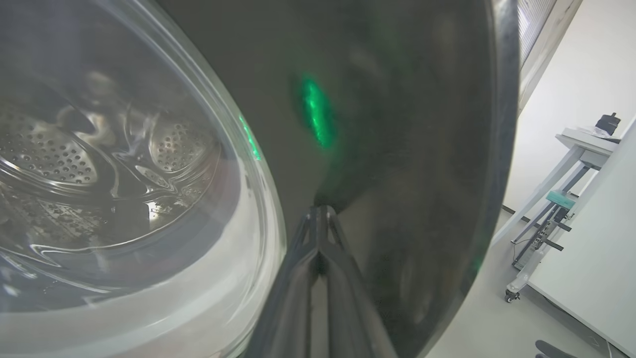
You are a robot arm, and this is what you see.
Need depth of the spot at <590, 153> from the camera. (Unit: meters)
Looks like 1.42 meters.
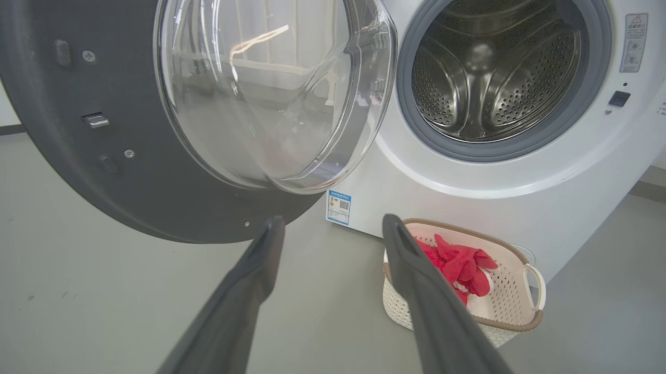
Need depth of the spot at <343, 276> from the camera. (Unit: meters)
Looks like 0.63 meters.
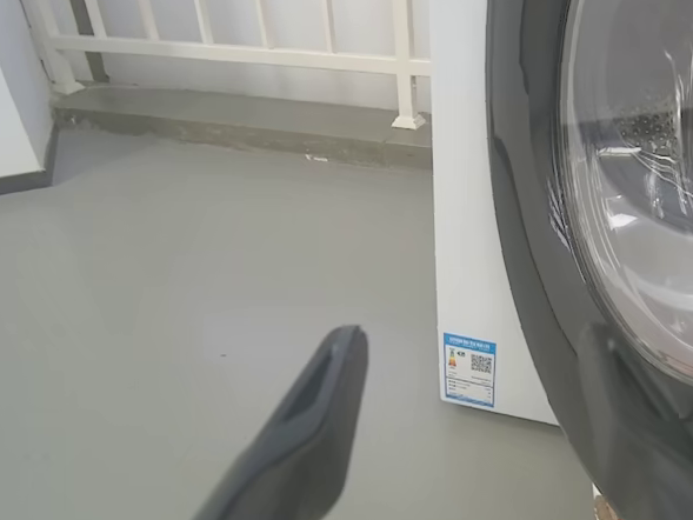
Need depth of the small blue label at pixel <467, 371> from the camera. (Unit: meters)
Looks like 0.70 meters.
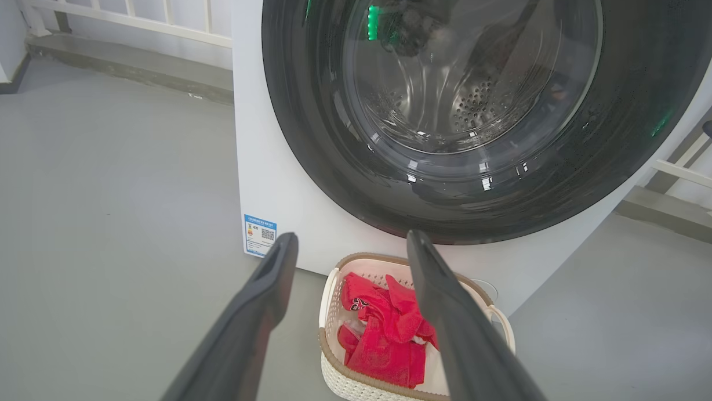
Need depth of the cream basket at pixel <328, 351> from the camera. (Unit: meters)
Looks like 0.38 meters.
